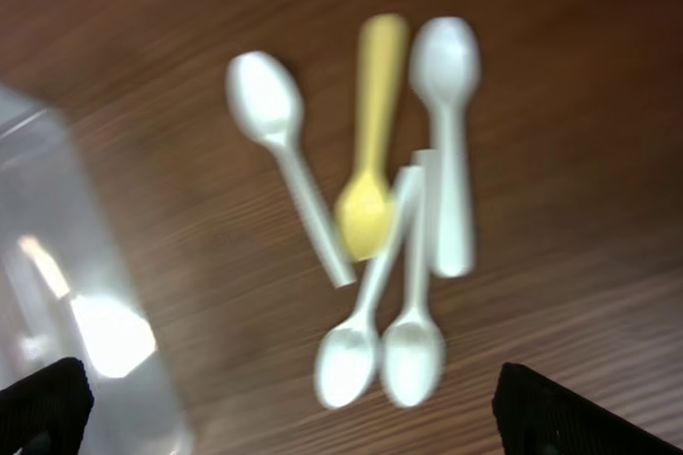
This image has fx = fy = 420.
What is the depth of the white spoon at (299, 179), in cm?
28.1
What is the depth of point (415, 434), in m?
0.275
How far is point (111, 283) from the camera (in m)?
0.318
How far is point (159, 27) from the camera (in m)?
0.312
